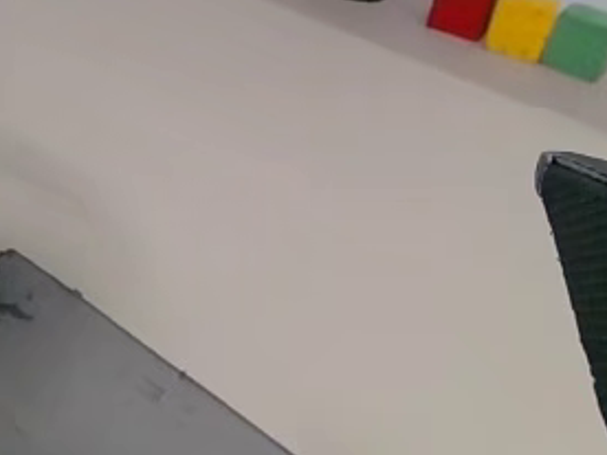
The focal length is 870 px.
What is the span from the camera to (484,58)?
25.16 inches

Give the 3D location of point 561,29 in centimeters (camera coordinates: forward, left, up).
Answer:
(64.1, -17.8, 14.0)

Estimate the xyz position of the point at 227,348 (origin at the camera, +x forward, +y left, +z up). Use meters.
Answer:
(0.303, 0.026, -0.041)

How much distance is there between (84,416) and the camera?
26.2cm

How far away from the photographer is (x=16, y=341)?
0.28m

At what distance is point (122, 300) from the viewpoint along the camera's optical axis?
0.31 meters

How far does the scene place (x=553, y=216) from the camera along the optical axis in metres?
0.10

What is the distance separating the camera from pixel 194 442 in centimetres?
26.5

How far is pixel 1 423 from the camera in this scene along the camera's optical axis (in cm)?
25.1

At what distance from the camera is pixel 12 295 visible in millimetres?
286

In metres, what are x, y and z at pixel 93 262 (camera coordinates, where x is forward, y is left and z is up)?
(0.322, 0.078, -0.013)

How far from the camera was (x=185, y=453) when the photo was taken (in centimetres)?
26.0
